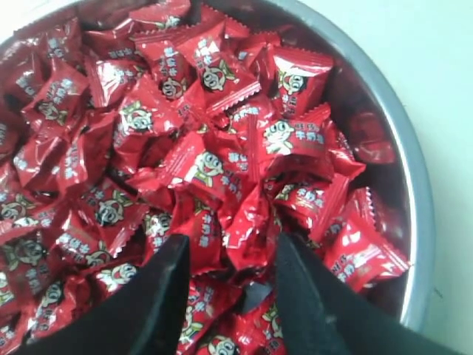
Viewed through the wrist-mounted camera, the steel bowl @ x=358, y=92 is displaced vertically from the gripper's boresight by 4.5 cm up.
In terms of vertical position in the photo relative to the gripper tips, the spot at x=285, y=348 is further down.
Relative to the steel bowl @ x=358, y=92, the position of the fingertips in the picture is lower.
